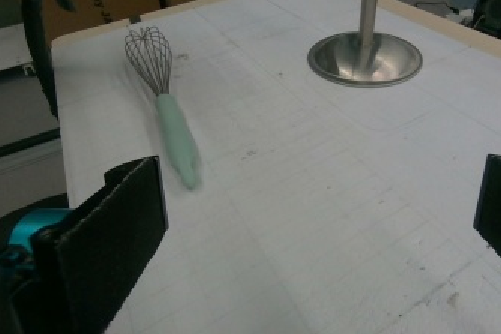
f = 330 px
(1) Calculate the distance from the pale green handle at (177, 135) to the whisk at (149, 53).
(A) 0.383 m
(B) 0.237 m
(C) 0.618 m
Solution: B
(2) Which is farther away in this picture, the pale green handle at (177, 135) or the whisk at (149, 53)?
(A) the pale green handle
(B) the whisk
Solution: B
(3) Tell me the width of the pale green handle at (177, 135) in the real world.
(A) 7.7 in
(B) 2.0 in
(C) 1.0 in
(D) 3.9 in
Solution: C
